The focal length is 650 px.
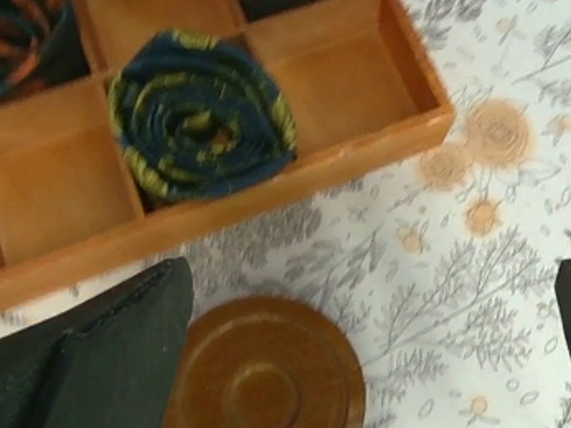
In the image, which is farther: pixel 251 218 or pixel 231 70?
pixel 251 218

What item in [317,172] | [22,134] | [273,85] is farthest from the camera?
[22,134]

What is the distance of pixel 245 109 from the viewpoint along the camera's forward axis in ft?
1.139

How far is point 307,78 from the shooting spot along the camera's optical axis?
39.5cm

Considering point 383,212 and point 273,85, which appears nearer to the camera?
point 273,85

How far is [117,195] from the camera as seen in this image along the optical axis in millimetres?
381

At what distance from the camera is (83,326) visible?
0.350ft

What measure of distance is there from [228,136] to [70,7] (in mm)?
102

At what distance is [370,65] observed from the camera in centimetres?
39.6

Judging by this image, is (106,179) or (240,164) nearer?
(240,164)

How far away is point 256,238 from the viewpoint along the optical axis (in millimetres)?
375

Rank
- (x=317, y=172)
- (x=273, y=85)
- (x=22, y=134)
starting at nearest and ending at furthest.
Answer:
(x=273, y=85) → (x=317, y=172) → (x=22, y=134)

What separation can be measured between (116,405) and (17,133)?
0.293 meters

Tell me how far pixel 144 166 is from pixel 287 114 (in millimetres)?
74

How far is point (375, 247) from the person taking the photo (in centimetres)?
37.0

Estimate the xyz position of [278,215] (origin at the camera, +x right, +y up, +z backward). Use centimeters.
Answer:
(-0.3, -0.1, -37.8)

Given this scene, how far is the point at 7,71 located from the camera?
34.4 centimetres

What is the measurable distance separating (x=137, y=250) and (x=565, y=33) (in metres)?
0.299

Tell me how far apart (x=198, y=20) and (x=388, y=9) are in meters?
0.121

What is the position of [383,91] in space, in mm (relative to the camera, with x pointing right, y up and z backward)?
(60, 75, -391)

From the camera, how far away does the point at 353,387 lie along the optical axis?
0.340 metres

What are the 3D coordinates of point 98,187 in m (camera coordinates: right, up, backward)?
(-0.105, 0.015, -0.383)

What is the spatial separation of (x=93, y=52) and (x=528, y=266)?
270mm
